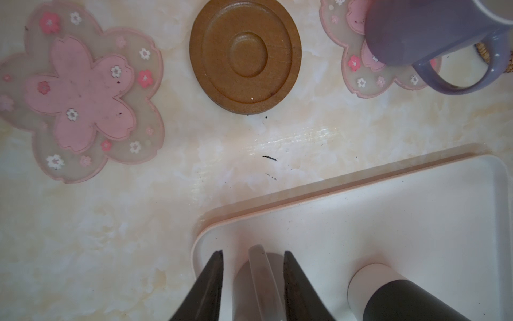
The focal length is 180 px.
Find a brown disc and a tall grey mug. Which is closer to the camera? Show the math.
Brown disc: at (244, 45), depth ≈ 17.8 cm
Tall grey mug: at (414, 30), depth ≈ 14.8 cm
Compare the depths: 14.8 < 17.8
Closer to the camera: tall grey mug
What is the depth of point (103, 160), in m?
0.177
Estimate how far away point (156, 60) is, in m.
0.175
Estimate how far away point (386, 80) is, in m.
0.200
